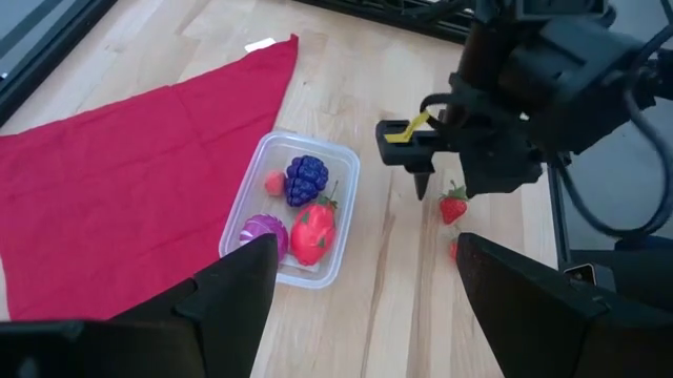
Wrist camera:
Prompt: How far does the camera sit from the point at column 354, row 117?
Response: 505 millimeters

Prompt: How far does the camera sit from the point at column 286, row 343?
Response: 348 millimeters

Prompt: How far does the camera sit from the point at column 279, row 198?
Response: 421 millimeters

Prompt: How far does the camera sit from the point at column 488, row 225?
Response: 450 millimeters

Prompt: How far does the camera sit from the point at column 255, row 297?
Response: 85 millimeters

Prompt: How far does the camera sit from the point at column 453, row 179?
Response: 477 millimeters

